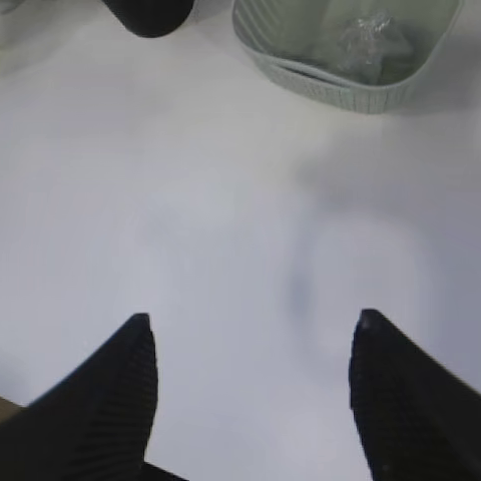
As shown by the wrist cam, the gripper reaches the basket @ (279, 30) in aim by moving up.
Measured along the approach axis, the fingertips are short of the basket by 366 mm.
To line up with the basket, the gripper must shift right.
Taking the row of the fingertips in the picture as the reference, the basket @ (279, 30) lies above it.
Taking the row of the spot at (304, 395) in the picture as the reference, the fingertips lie above it.
